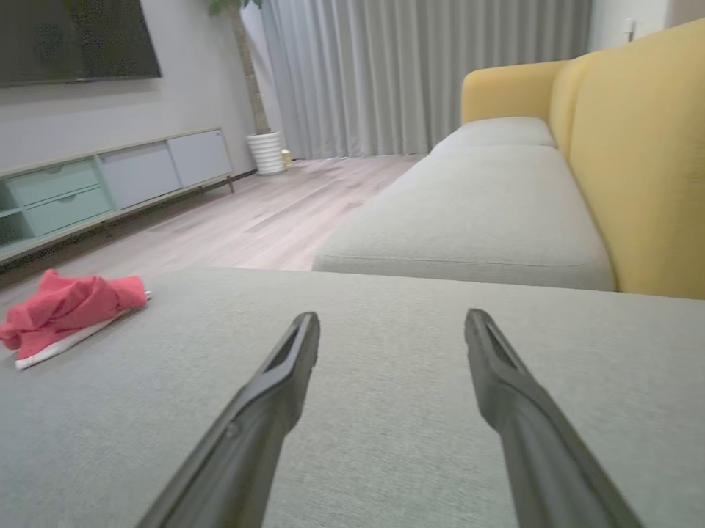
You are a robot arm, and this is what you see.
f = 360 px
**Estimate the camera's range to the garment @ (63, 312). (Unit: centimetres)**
45.8

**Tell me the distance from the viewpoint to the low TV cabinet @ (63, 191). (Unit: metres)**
2.018

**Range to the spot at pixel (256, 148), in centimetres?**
363.1

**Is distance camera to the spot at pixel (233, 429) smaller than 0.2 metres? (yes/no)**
yes

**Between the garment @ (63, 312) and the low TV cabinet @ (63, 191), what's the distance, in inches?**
78.3

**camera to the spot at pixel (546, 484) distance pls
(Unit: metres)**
0.056

